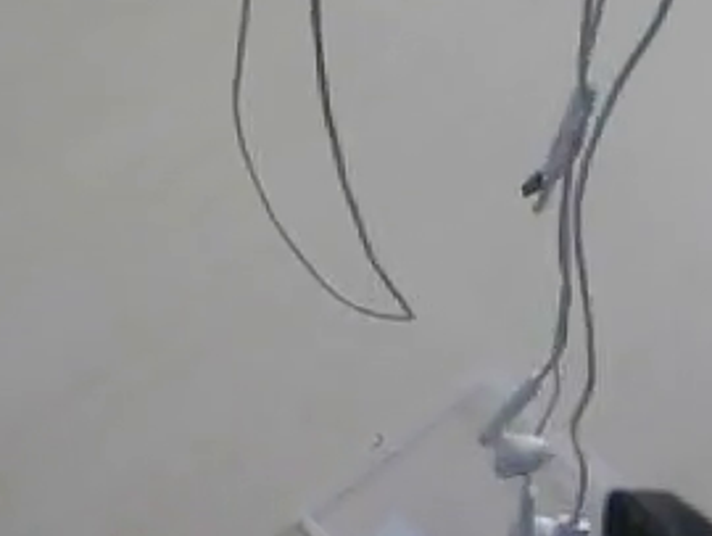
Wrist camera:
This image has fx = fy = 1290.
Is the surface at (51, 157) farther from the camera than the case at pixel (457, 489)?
Yep
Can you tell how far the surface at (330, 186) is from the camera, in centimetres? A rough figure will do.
64
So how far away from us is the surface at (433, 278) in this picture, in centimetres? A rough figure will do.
61
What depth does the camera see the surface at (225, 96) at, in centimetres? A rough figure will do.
68
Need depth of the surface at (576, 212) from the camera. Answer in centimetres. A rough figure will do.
63
